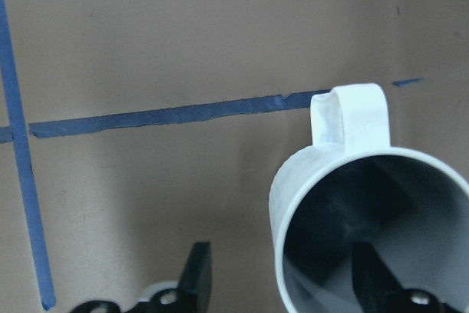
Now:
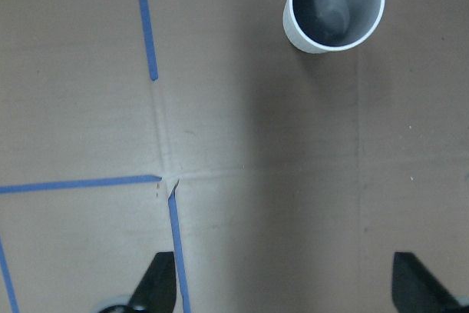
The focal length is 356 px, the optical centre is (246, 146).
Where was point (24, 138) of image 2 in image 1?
out of view
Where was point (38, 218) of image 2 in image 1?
out of view
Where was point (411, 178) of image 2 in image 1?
out of view
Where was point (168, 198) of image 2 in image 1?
out of view
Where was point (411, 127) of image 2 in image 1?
out of view
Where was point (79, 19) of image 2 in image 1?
out of view
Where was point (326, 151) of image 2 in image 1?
out of view
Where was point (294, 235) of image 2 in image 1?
out of view
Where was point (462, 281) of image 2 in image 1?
out of view
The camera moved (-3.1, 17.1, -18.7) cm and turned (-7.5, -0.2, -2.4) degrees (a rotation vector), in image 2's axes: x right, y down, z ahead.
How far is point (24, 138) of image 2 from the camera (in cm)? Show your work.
Match in image 1: out of view, so can't triangulate
Depth ≈ 44.0 cm
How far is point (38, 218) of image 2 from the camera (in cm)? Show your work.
Match in image 1: out of view, so can't triangulate
Depth ≈ 46.1 cm
